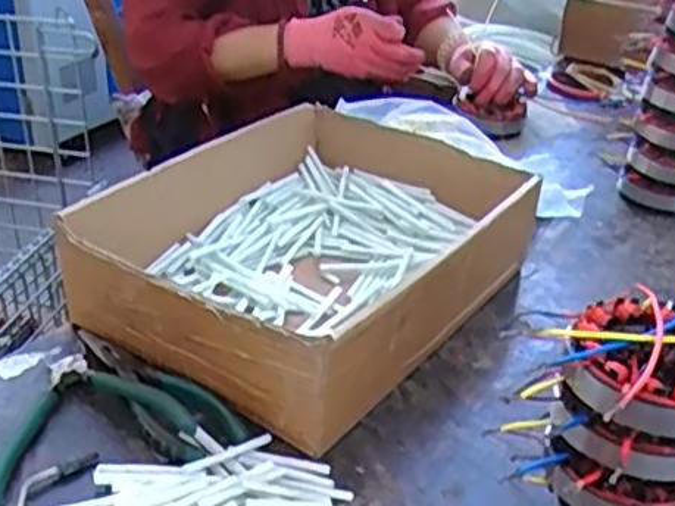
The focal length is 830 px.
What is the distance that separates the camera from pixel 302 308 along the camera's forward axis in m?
0.637

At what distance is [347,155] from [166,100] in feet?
1.433

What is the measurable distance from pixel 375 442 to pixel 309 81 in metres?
0.674

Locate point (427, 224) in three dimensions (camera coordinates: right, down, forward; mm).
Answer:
(77, -25, 723)

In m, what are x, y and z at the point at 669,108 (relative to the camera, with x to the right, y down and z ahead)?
(0.308, -0.134, 0.786)

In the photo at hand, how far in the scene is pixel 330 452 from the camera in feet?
1.685

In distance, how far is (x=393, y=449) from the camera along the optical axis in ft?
1.721

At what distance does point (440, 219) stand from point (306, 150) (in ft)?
0.468

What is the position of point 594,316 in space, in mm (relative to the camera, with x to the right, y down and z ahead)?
(134, 33, 441)

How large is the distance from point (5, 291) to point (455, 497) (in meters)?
0.707

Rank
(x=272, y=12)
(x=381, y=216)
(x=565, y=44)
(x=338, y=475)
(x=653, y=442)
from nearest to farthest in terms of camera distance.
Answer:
1. (x=653, y=442)
2. (x=338, y=475)
3. (x=381, y=216)
4. (x=272, y=12)
5. (x=565, y=44)

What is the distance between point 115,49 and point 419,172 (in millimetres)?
735

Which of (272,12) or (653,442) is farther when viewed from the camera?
(272,12)

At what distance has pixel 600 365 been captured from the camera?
40.4cm

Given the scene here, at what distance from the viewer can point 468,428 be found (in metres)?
0.541

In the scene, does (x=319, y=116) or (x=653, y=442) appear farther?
(x=319, y=116)

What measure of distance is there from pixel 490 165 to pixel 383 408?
26.0 centimetres

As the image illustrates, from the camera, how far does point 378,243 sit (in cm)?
71.3

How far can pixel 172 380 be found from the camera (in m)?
0.540

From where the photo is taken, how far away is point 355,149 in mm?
778

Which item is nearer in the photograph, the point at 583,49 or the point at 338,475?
the point at 338,475

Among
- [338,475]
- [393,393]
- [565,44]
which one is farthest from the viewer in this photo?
[565,44]

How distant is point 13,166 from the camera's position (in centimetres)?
124.7
